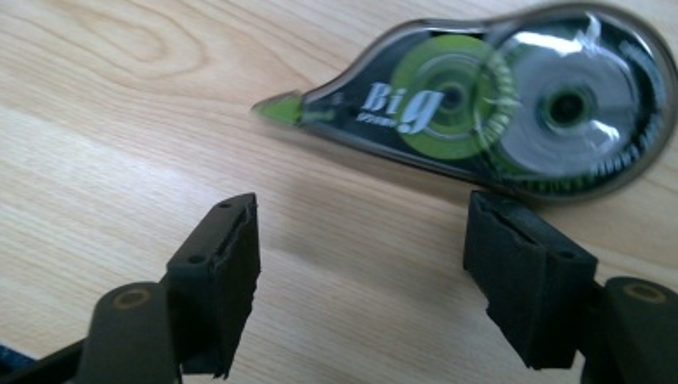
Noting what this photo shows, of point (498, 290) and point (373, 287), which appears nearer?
point (498, 290)

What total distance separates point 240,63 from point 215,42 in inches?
0.39

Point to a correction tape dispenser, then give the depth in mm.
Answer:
(488,100), 96 mm

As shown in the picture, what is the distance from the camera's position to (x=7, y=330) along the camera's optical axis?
13.4 centimetres

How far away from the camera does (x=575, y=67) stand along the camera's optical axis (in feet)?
0.30

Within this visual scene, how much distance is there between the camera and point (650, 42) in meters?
0.09

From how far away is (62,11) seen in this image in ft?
0.39

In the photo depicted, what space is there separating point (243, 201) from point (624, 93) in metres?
0.09

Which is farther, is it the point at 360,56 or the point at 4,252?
the point at 4,252

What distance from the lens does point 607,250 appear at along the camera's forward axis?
4.32 inches

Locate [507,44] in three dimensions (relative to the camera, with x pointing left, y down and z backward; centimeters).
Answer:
(-4.0, -3.5, -9.1)

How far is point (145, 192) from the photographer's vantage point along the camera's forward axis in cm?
12.2

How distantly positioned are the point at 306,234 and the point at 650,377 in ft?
0.28

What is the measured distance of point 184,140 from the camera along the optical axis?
11.9 cm

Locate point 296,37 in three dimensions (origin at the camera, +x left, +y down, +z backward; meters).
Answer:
(0.013, -0.046, -0.112)

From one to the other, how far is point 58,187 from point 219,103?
2.51 inches

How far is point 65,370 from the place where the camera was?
0.194ft

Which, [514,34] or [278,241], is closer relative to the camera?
[514,34]
